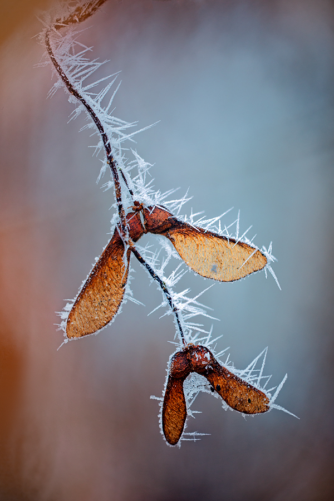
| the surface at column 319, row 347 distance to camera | 9cm |
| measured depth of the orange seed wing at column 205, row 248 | 7cm |
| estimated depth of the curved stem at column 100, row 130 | 8cm |
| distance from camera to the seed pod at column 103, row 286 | 7cm |
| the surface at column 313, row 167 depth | 9cm |
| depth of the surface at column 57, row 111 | 9cm |
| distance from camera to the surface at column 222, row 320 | 9cm |
